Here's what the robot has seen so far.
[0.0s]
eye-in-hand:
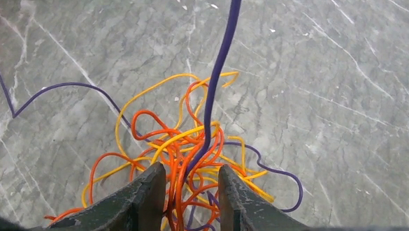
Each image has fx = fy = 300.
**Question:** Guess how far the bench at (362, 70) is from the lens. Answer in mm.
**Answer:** 303 mm.

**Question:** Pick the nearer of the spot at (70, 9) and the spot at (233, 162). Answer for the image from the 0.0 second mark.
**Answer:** The spot at (233, 162).

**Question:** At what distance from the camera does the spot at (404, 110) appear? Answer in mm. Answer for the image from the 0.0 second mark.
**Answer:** 281 mm.

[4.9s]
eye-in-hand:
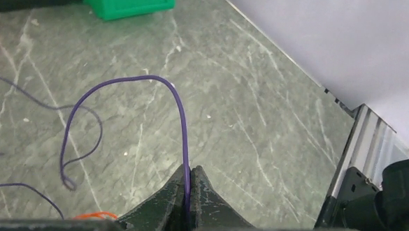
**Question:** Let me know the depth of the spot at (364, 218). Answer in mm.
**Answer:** 388 mm.

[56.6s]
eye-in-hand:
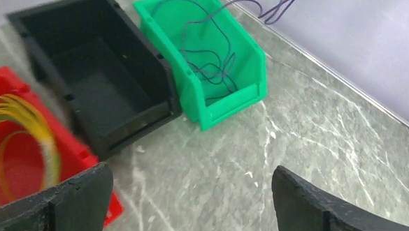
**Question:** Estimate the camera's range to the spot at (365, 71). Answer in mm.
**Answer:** 581 mm.

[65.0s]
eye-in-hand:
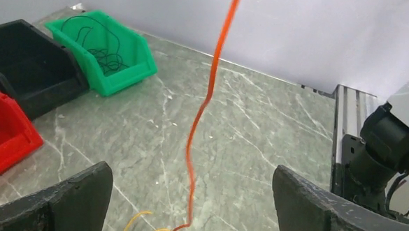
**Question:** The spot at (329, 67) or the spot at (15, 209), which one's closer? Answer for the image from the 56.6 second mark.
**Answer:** The spot at (15, 209).

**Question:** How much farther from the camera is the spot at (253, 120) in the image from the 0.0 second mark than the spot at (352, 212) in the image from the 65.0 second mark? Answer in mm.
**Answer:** 168 mm.

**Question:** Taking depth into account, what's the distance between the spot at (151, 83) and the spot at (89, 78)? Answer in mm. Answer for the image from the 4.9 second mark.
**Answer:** 80 mm.

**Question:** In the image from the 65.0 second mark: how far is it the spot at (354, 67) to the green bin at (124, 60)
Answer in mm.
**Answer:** 510 mm.

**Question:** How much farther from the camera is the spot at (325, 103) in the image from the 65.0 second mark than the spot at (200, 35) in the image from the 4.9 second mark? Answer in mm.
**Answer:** 147 mm.

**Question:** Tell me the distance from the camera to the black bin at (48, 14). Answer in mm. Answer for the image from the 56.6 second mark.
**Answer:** 348 mm.

